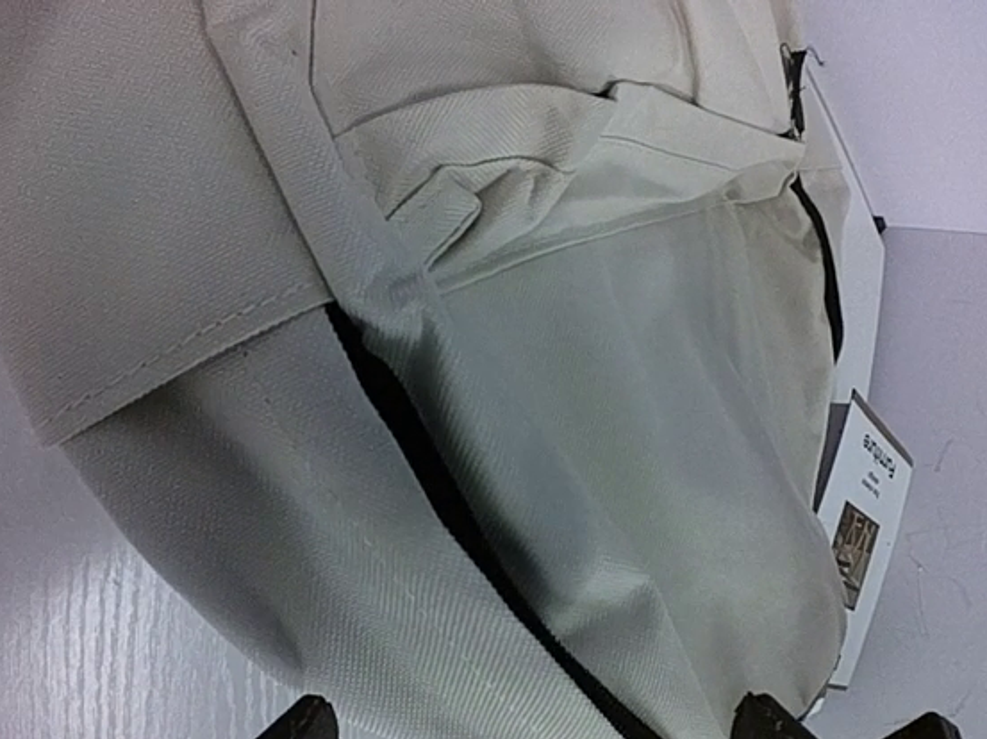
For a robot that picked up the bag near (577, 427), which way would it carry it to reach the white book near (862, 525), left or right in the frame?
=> right
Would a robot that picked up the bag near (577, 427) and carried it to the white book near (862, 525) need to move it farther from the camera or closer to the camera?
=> farther
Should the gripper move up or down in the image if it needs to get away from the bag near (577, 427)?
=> down
